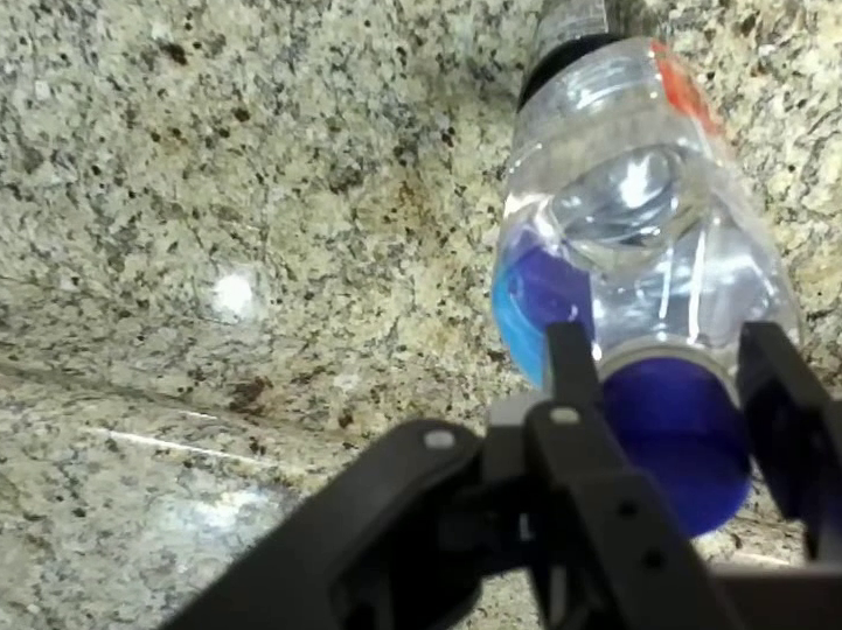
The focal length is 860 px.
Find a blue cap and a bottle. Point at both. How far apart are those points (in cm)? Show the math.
Blue cap: at (680, 439), depth ≈ 15.1 cm
Bottle: at (638, 183), depth ≈ 19.7 cm
Offset across the image ≈ 5.2 cm
Depth offset = 19.7 - 15.1 = 4.6 cm
Straight-line distance = √(offset across the image² + depth offset²) = √(5.2² + 4.6²) = 6.9 cm
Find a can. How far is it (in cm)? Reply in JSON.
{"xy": [585, 13], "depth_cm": 34.0}
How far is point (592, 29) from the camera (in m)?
0.316
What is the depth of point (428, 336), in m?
0.505
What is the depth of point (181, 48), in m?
0.425
